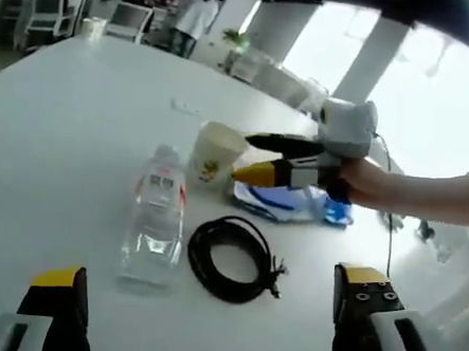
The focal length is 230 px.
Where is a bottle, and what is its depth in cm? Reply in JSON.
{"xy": [152, 243], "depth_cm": 19.6}
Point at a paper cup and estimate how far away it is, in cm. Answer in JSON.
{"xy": [206, 159], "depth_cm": 29.8}
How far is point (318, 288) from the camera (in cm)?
27.2
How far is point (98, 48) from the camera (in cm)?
63.6
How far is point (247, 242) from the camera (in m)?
0.28
